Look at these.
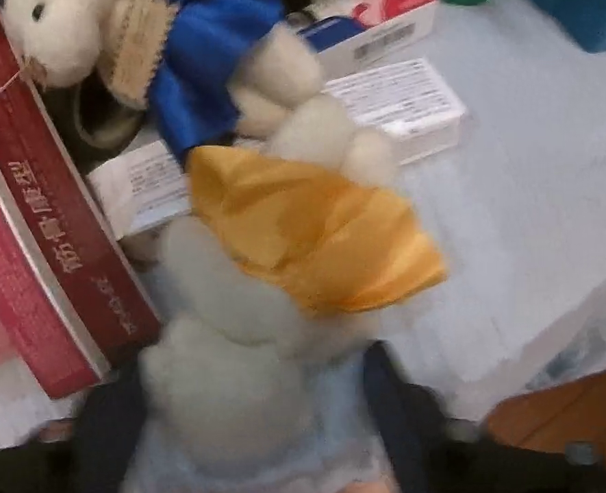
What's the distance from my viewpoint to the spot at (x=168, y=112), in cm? Depth: 11.4 centimetres.
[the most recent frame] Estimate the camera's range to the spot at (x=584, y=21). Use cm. Maybe 16.6 centimetres.
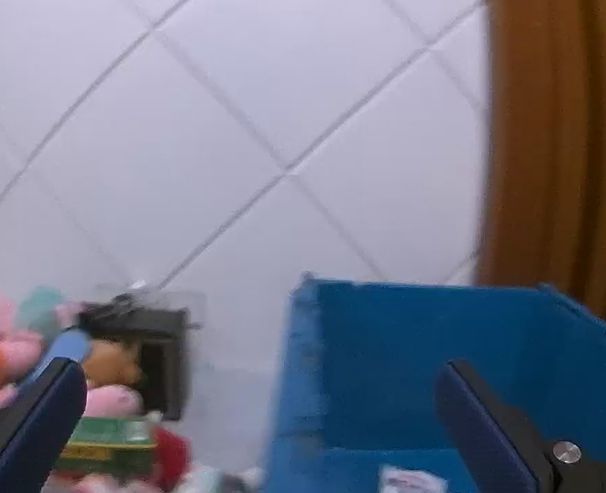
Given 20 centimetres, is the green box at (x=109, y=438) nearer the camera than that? no
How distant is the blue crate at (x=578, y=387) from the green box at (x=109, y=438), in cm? I get 58.4 centimetres.
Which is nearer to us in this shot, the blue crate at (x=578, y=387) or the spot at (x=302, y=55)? The blue crate at (x=578, y=387) is in front.
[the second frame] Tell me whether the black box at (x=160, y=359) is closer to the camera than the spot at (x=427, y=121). yes
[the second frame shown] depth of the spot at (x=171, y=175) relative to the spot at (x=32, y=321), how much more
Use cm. It's 28.2 centimetres deeper.
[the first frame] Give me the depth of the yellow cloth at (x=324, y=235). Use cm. Somewhere near 10.3 centimetres.
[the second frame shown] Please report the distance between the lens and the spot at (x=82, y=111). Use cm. 79.1 centimetres from the camera.
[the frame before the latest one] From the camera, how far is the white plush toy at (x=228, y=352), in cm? Looks like 10.8 centimetres.
